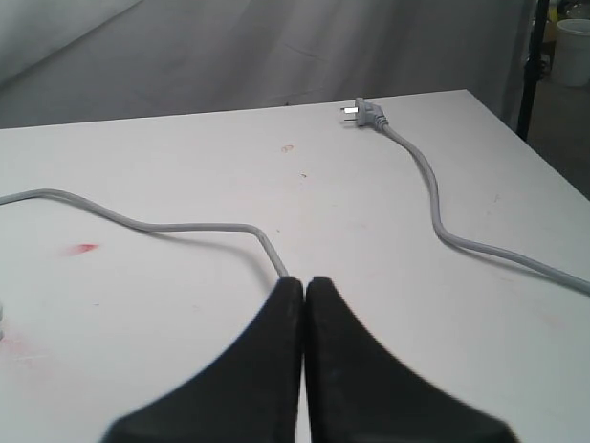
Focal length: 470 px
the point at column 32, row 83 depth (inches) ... 34.5
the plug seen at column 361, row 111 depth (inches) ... 23.4
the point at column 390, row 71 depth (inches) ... 38.0
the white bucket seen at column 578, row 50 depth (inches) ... 95.8
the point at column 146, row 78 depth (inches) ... 35.7
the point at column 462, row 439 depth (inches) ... 2.1
